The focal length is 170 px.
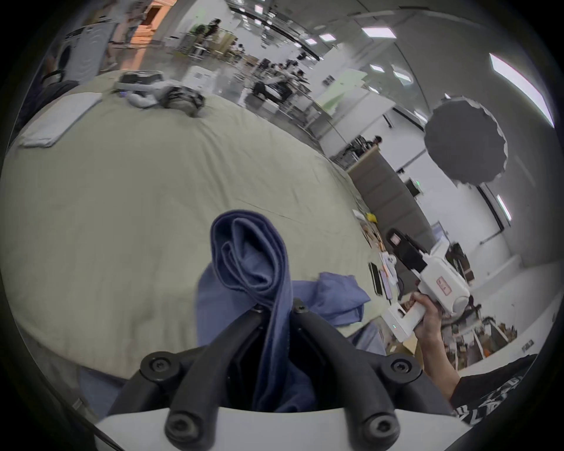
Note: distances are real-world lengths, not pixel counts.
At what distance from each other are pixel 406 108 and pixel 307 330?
28.987ft

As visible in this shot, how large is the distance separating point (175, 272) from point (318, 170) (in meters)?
0.873

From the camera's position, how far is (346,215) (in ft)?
2.657

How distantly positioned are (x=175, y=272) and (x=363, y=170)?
1.417 meters

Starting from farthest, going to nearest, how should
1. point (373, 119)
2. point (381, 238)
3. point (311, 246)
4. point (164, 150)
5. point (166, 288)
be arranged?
1. point (373, 119)
2. point (381, 238)
3. point (311, 246)
4. point (164, 150)
5. point (166, 288)

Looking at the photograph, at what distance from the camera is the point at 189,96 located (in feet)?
1.432

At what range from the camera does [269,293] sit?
0.329 feet

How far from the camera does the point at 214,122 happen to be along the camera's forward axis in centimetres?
53.1

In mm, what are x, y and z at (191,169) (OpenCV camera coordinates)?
(-221, -139, 354)

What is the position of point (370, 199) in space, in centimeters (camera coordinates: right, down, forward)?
(67.1, -20.0, 114.0)

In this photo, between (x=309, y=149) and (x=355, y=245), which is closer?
(x=355, y=245)

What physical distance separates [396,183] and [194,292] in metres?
1.288

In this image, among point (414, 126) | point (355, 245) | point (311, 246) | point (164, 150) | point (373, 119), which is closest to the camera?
point (164, 150)

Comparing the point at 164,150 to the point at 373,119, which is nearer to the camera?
the point at 164,150

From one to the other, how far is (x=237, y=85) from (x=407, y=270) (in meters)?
4.456

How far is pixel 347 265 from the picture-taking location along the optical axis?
572 millimetres

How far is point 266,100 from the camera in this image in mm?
2697

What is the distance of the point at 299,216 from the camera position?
0.535 metres

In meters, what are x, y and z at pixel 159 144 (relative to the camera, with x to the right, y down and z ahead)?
(-0.316, -0.209, 0.318)

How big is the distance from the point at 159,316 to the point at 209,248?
0.151 metres

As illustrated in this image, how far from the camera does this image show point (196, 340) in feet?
0.617

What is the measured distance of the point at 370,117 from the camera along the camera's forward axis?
2.226 m

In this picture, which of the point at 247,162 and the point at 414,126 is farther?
the point at 414,126
